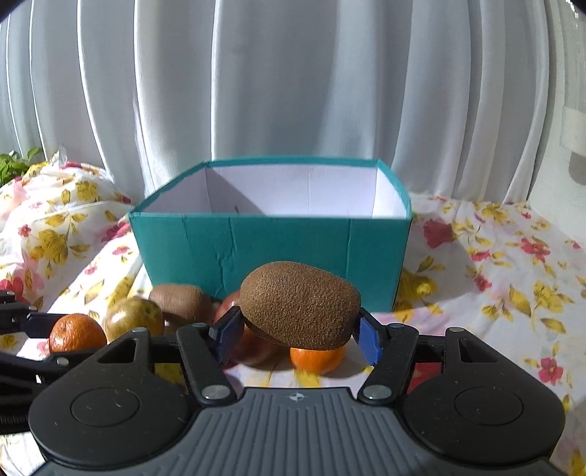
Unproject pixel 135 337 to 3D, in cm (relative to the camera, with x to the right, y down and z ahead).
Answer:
(-5.4, 3.0, 7.7)

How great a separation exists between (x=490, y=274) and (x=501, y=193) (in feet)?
1.120

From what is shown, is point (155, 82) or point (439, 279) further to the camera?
point (155, 82)

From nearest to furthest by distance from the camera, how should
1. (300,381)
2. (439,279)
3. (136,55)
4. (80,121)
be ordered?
(300,381) < (439,279) < (136,55) < (80,121)

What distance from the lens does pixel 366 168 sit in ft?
1.281

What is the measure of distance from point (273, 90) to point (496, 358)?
0.485 m

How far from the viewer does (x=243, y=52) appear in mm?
371

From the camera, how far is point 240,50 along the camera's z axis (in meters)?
0.367

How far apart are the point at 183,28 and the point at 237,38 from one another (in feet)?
0.375

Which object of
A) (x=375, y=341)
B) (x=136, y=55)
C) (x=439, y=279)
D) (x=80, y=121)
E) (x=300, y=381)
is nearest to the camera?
(x=375, y=341)

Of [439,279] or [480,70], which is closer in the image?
[439,279]

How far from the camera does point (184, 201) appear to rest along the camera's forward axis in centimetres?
37.7

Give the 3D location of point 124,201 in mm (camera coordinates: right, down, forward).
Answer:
(-412, -108, 557)

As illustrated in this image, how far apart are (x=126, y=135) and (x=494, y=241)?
75.0 centimetres

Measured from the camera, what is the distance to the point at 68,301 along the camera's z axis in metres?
0.288

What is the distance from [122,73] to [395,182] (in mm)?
562

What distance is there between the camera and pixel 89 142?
1.585ft

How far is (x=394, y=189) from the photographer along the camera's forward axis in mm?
311

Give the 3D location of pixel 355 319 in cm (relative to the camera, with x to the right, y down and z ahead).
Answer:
(2.8, 3.4, 12.4)

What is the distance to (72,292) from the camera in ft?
1.001

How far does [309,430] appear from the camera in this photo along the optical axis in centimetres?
4.5

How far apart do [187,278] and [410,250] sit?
29.5 centimetres

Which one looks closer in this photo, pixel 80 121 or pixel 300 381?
pixel 300 381
